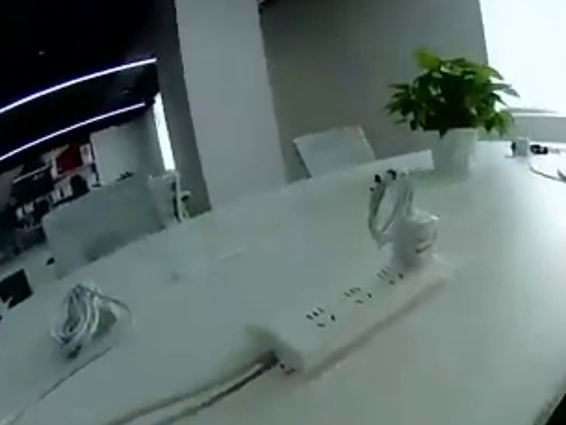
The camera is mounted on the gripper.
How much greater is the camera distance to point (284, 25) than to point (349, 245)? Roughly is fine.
About 3.29 metres.
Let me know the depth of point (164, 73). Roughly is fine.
It's about 3.24 metres away.
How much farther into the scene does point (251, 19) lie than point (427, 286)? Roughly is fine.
About 2.71 metres further away.
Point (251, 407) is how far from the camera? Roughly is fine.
Estimated at 0.27 metres.
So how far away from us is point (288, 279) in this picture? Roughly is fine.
The depth is 0.51 metres.
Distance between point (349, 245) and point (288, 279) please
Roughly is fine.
That's roughly 0.12 metres.
